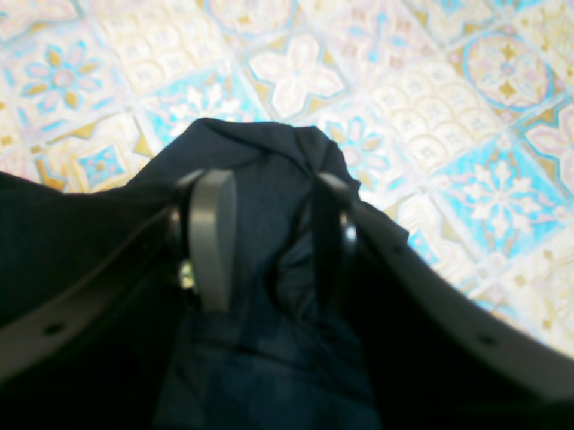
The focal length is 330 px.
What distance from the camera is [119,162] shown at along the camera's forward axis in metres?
0.230

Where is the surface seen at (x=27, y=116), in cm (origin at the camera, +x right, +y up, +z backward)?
(-19.4, 7.4, -23.1)

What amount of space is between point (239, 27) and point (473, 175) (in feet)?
0.749

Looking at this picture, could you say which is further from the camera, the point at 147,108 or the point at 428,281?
the point at 147,108

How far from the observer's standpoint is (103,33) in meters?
0.260

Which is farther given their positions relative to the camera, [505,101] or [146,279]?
[505,101]

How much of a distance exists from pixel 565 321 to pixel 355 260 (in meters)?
0.240

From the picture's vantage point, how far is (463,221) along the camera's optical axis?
252 millimetres

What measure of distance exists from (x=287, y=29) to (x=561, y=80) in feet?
0.821

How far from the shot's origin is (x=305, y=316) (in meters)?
0.203

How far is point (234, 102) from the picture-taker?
257 mm

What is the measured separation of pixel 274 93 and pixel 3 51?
0.218 meters

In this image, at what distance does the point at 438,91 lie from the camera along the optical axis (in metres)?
0.286

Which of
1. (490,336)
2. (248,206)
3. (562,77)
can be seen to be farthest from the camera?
(562,77)

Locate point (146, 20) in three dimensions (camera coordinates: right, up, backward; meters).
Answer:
(-0.119, 0.165, -0.269)

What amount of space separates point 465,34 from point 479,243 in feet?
0.648

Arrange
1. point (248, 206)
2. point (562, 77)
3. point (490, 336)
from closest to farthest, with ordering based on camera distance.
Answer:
point (490, 336)
point (248, 206)
point (562, 77)

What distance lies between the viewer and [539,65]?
1.017 feet

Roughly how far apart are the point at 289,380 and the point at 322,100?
8.10 inches

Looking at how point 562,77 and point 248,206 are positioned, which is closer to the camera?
point 248,206

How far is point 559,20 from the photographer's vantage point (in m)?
0.332

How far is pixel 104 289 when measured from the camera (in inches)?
2.62

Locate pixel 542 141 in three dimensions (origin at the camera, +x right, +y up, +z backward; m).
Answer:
(0.211, 0.061, -0.284)
